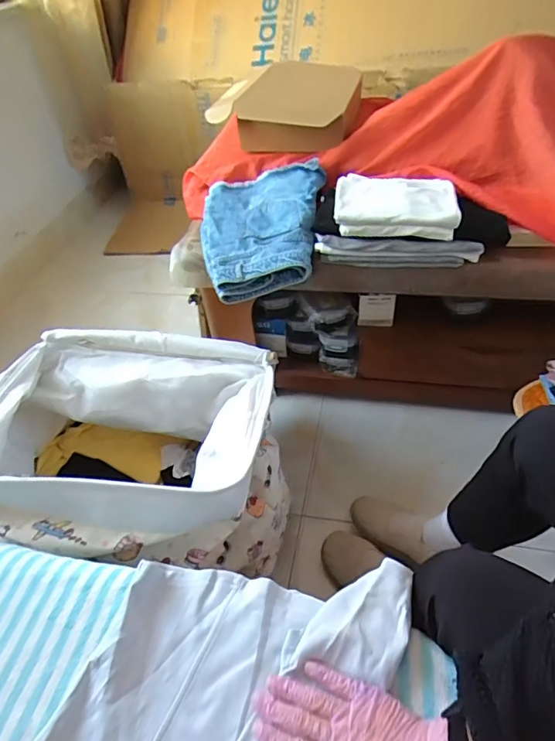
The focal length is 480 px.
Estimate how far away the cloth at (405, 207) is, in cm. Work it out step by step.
Endpoints: (334, 205), (461, 211)
Real size ≈ 24.9 cm
Size in the image = √((461 − 334)² + (211 − 205)²) = 127 px
Depth = focal length × real size / size in the image = 480 × 24.9 / 127 = 94.1 cm
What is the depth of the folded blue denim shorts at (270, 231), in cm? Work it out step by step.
Endpoints: (314, 159), (223, 303)
Real size ≈ 36.5 cm
Size in the image = √((314 − 223)² + (303 − 159)²) = 170 px
Depth = focal length × real size / size in the image = 480 × 36.5 / 170 = 103.1 cm
